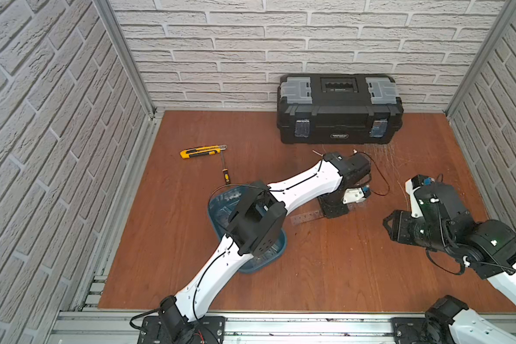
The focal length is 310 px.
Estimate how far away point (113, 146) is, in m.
1.011
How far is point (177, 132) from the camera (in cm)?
116.5
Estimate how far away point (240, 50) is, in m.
1.065
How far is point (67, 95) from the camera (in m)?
0.793
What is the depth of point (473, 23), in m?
0.984
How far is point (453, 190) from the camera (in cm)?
53.8
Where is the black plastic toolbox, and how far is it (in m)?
(335, 108), 0.995 m
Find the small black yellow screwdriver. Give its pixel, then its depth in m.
(227, 177), 1.022 m
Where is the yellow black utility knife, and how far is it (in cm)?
(205, 150), 111.1 cm
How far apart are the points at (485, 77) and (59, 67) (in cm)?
126.4
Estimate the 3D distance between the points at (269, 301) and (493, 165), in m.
0.816
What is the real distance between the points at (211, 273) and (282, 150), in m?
0.559
